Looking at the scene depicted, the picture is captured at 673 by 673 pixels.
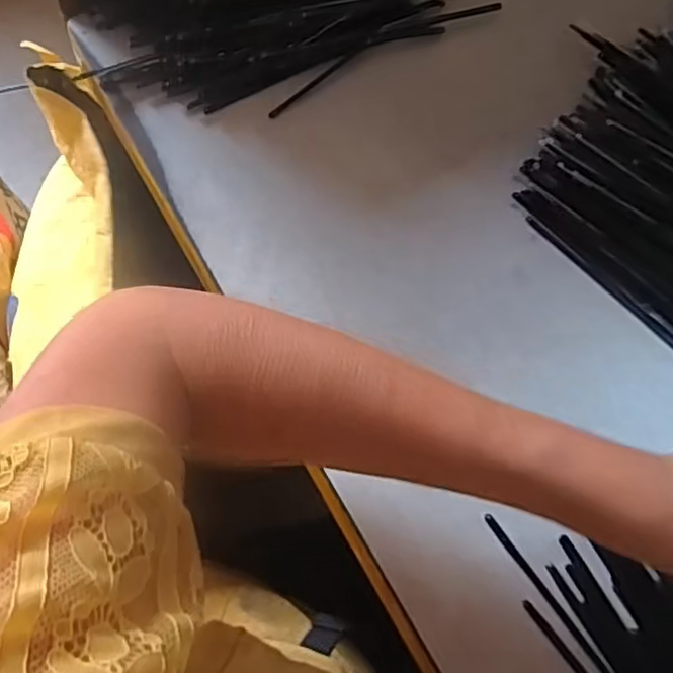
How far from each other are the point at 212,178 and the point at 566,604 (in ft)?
0.94

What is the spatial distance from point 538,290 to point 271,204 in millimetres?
162

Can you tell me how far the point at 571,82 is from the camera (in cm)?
45.7

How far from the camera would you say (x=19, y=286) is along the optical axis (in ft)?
1.69

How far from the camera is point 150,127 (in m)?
0.39

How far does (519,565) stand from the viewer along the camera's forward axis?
1.226 ft

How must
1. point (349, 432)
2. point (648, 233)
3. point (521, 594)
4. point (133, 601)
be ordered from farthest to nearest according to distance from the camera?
1. point (648, 233)
2. point (521, 594)
3. point (349, 432)
4. point (133, 601)

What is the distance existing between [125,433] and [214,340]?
0.06m

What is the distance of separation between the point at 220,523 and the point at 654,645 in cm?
24.5

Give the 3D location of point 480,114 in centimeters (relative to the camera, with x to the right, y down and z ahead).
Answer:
(9.2, -15.3, 44.3)

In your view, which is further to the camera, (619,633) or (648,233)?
(648,233)

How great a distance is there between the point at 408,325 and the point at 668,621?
0.18 metres

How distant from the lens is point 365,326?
1.269ft

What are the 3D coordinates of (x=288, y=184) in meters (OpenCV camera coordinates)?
(-0.032, -0.098, 0.399)

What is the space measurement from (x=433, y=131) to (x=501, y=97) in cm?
5.5

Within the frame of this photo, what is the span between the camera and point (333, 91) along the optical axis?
0.42m

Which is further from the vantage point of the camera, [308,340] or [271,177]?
[271,177]

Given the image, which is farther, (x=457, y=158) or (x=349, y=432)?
(x=457, y=158)

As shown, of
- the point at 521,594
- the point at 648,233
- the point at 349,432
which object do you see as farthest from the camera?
the point at 648,233

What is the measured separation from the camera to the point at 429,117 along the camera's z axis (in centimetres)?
43.6

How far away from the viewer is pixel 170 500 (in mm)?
210

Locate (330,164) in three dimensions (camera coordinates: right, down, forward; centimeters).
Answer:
(-0.6, -11.3, 40.8)

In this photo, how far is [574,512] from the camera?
0.883 ft
